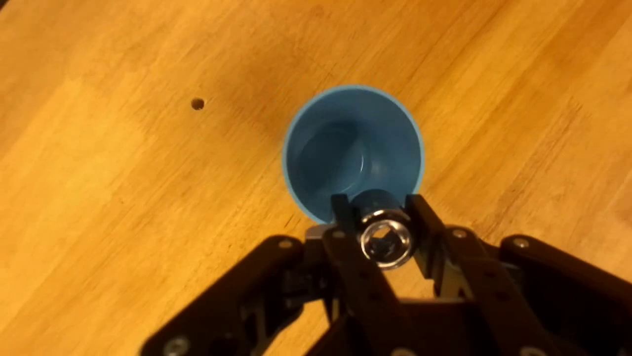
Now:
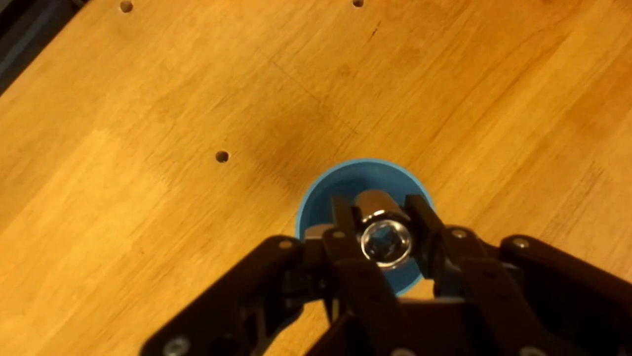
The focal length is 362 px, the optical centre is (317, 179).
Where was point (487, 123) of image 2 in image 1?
[464, 61]
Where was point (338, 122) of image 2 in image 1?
[314, 65]
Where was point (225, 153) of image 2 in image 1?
[200, 100]
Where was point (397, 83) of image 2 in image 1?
[372, 23]
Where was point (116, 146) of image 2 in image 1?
[89, 96]
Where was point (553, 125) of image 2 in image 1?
[531, 61]
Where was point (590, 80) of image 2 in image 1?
[568, 14]
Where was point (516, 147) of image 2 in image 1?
[494, 84]
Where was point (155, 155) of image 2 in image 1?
[129, 104]
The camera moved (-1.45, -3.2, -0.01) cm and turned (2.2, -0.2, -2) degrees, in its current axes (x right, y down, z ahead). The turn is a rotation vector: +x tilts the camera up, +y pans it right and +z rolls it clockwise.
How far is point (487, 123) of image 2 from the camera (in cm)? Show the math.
Same point in image 1: (464, 61)
Lens distortion: small
Corrected for the turn = (464, 61) rotated by (-2.2, 0.2, 2) degrees = (468, 81)
Shift in y = 81 - 123 = -42 px
Pixels from centre = 81 - 179 = -98 px
Depth = (focal length · move down - pixels from centre · move ahead) / shift = (362 · (-3.2) - (-98) · (-0.01)) / (-42) = (-1158.4 - 0.98) / (-42) = -1159.38 / (-42) = 27.6 cm
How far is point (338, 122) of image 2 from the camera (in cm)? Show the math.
Same point in image 1: (314, 65)
Lens distortion: small
Corrected for the turn = (314, 65) rotated by (-2.2, 0.2, 2) degrees = (319, 80)
Shift in y = 80 - 122 = -42 px
Pixels from centre = 80 - 179 = -99 px
Depth = (focal length · move down - pixels from centre · move ahead) / shift = (362 · (-3.2) - (-99) · (-0.01)) / (-42) = (-1158.4 - 0.99) / (-42) = -1159.39 / (-42) = 27.6 cm
